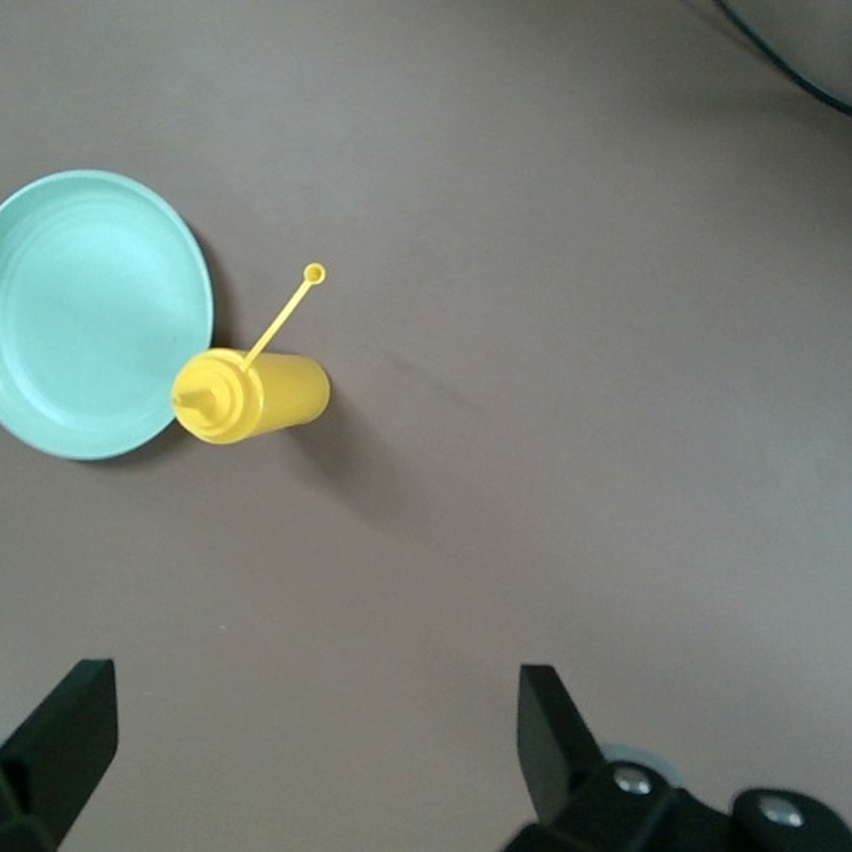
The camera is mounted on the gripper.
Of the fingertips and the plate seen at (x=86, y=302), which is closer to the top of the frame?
The plate seen at (x=86, y=302) is closer to the top edge than the fingertips.
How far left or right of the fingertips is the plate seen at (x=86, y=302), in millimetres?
About 191 mm left.
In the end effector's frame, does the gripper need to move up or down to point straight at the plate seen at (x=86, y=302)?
Move the gripper up.
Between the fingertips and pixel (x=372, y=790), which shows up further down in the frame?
Pixel (x=372, y=790) is further down in the frame.
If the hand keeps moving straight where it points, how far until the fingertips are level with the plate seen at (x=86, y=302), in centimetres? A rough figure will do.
Approx. 35 cm.
